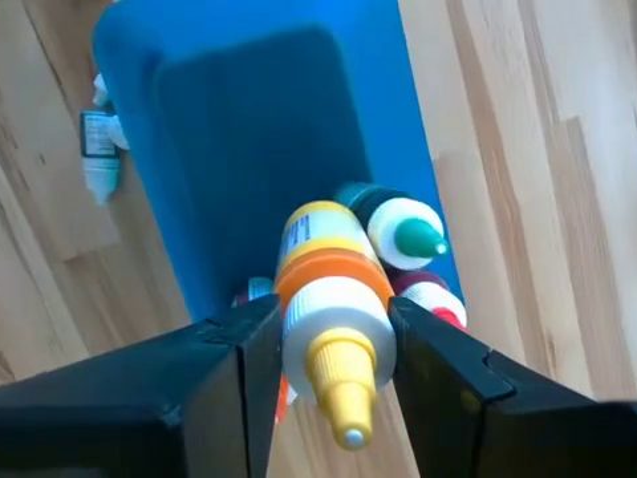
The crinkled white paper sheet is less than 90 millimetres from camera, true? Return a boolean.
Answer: I can't spot any crinkled white paper sheet.
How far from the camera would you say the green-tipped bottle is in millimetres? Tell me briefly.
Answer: 148 millimetres or so.
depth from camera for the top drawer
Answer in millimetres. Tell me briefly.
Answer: I can't spot any top drawer.
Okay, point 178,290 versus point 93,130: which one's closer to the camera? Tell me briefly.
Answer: Point 93,130 is nearer.
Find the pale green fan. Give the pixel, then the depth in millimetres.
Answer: I don't see any pale green fan in this image.
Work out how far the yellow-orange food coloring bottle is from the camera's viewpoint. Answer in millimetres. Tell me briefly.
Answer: Roughly 99 millimetres from the viewpoint.
